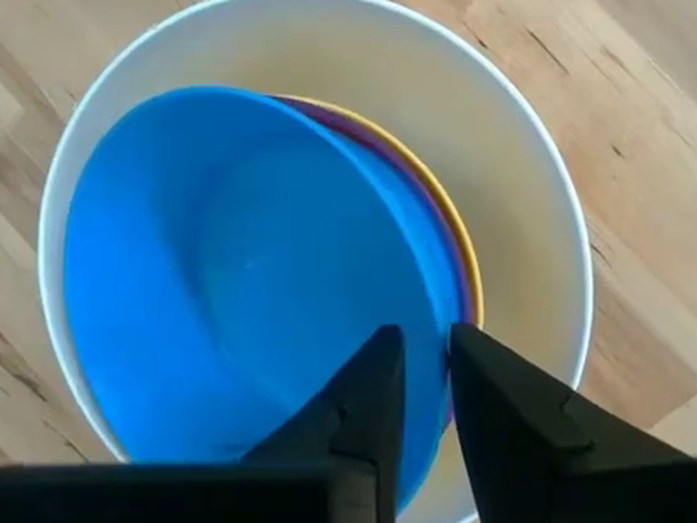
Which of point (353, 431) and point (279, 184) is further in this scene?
point (279, 184)

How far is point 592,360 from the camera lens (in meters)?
0.185

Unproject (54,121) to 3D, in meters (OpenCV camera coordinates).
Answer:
(-0.122, -0.058, 0.231)

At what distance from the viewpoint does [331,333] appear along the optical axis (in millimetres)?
142

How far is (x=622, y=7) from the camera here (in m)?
0.165

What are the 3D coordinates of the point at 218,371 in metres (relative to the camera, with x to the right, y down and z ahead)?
(-0.037, 0.031, 0.157)

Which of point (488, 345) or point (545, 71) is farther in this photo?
point (545, 71)

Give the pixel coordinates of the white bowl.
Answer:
(539,236)

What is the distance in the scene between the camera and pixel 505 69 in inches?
7.00

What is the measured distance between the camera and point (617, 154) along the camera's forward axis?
172mm

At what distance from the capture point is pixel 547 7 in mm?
171

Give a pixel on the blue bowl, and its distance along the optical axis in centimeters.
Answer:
(238,268), 15.1 centimeters

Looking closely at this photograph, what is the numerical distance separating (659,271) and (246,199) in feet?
0.442

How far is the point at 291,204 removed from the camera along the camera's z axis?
13.8 centimetres

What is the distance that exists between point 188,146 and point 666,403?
0.569 feet

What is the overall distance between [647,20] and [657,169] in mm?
47

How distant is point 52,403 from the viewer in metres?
0.257

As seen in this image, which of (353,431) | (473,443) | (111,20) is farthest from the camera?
(111,20)

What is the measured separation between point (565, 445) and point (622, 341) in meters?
0.140
